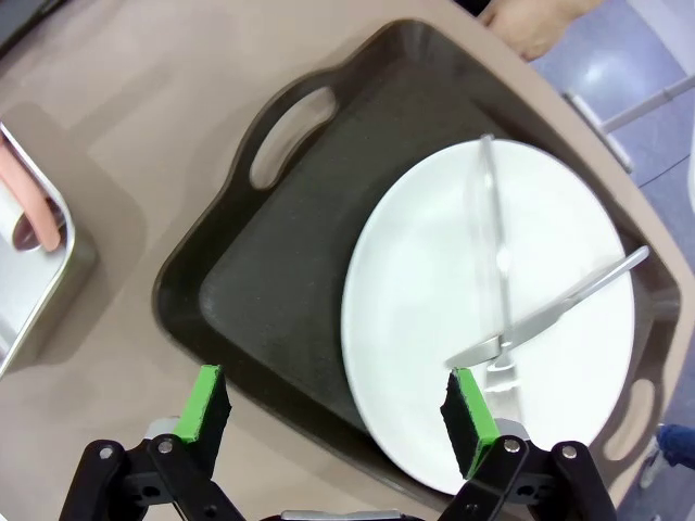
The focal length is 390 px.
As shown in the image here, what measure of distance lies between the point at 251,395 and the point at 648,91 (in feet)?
7.121

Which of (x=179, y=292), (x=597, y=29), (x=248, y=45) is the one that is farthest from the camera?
(x=597, y=29)

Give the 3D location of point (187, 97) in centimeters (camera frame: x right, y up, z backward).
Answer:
(-11.3, 11.9, -24.1)

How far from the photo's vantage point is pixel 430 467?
231 mm

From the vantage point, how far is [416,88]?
27.6cm

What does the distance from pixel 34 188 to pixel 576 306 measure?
0.381 meters

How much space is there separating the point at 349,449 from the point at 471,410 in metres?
0.149

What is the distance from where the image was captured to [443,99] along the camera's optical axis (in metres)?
0.280

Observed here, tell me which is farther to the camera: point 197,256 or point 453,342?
point 453,342

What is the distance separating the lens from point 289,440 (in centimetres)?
23.2

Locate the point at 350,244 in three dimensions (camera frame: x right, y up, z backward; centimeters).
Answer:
(0.1, 1.5, -25.3)

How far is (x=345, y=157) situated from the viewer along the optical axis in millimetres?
259

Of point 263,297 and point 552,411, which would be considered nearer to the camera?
point 263,297

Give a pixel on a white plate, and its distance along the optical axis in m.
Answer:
[489,315], 0.262 m

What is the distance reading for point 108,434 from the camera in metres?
0.206

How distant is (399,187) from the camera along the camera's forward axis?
0.801 feet

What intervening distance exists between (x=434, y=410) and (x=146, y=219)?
0.739ft

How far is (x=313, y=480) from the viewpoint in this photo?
0.760 ft
